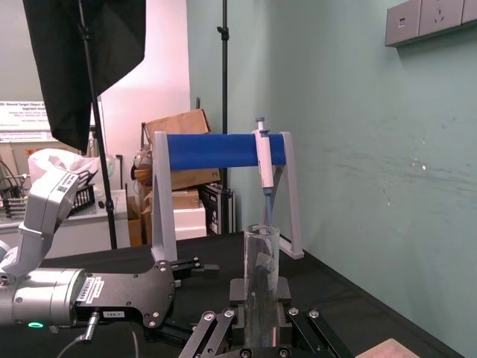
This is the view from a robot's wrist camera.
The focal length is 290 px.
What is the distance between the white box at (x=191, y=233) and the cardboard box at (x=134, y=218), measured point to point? 62.4 cm.
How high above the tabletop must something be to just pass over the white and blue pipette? 26.7 cm.
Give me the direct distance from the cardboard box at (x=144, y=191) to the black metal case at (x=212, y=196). 64.6 cm.
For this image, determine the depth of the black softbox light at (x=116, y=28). 108.8 cm.
